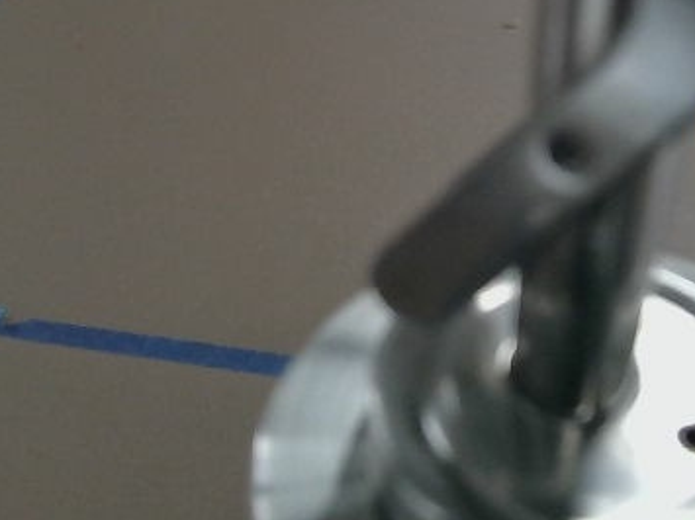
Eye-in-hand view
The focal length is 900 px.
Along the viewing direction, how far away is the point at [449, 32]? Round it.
approximately 48 cm
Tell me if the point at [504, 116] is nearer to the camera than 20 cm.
no
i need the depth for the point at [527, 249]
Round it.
approximately 11 cm
